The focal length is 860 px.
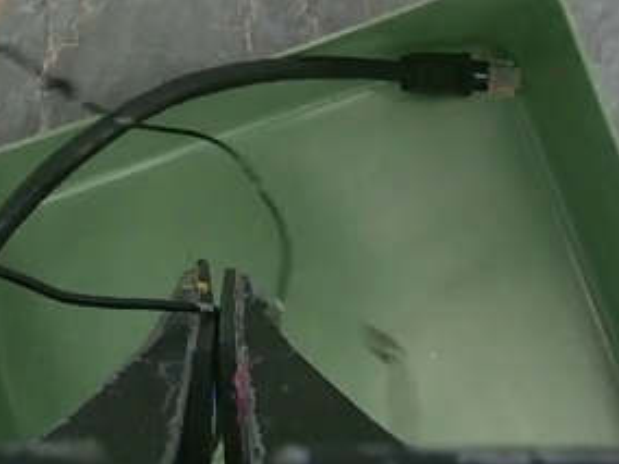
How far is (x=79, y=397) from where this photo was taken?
0.898 ft

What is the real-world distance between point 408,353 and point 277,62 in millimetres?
104

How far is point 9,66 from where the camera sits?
0.286 m

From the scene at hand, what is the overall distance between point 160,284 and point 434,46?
0.114 meters

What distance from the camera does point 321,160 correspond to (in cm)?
27.6

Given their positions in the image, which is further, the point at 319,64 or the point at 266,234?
the point at 266,234

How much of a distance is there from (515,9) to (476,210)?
6.6 cm

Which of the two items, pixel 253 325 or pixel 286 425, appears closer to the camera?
pixel 286 425

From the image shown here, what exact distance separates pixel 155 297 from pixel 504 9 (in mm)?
138

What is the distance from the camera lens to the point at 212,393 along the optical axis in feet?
0.318

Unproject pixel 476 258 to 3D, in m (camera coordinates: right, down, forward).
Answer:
(0.051, 0.008, 0.272)

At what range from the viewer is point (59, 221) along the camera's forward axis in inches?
10.95

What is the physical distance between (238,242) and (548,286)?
0.318 ft

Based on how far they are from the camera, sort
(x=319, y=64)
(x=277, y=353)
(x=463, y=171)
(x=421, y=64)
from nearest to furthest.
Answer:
(x=277, y=353), (x=319, y=64), (x=421, y=64), (x=463, y=171)

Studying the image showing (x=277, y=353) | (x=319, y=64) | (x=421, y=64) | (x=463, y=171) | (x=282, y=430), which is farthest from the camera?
(x=463, y=171)

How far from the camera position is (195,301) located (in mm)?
127

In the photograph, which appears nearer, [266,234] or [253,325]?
[253,325]

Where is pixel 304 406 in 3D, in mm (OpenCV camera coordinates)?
(-1, 18, 90)

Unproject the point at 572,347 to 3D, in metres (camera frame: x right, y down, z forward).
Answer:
(0.079, 0.035, 0.270)

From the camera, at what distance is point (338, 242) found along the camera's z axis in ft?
0.899

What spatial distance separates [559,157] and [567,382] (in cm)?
6.8

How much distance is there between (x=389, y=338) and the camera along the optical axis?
10.68 inches

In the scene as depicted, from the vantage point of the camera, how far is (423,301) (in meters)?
0.272
